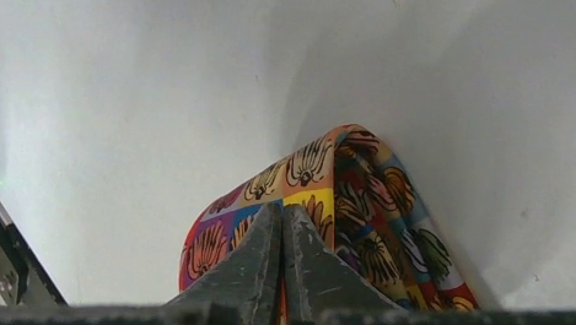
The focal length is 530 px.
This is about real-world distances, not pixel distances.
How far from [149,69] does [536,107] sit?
170mm

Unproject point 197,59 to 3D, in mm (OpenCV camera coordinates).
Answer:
(-38, -43, 220)

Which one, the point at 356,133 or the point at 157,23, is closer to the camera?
the point at 356,133

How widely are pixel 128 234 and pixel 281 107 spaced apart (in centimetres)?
16.0

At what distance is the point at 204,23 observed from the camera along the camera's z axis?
0.210 metres

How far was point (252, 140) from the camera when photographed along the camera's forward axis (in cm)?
21.3

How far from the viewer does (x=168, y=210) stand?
273mm

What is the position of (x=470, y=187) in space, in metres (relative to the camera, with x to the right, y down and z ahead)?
(0.054, 0.007, 0.156)

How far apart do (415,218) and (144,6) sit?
0.493ft

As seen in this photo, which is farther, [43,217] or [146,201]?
[43,217]

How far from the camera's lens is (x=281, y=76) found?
0.191 meters

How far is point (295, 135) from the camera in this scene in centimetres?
19.6

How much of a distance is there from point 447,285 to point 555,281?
31 mm

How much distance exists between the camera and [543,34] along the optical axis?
0.426 ft

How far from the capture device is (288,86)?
0.627 ft

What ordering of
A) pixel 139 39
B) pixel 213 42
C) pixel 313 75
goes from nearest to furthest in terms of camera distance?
1. pixel 313 75
2. pixel 213 42
3. pixel 139 39

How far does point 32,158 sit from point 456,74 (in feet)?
1.055

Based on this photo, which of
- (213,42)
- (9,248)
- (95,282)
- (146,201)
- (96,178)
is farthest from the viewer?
(9,248)

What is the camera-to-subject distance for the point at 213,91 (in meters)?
0.220

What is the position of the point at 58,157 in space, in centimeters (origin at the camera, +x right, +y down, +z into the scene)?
(-15.1, -0.3, 34.4)

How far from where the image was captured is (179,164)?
9.95 inches

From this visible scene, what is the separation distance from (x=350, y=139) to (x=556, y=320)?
5.28 inches

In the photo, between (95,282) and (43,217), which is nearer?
(95,282)
